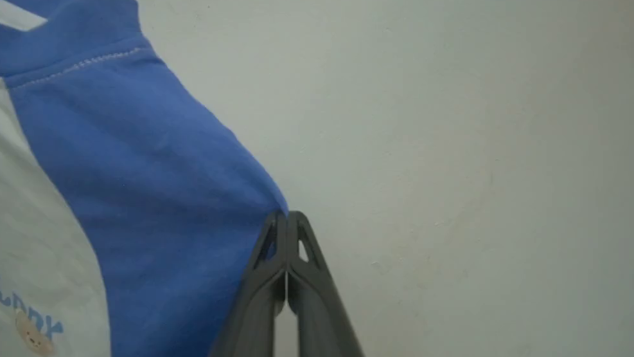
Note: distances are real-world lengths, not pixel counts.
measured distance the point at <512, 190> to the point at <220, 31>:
21.9 cm.
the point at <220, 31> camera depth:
19.7 cm.
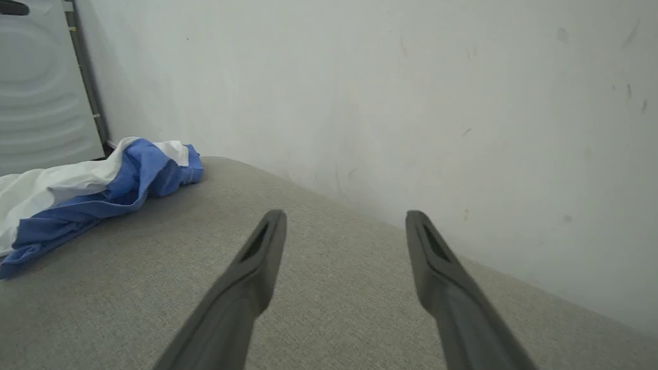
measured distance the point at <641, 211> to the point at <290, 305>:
39.3 cm.
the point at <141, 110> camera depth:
122.8 cm.
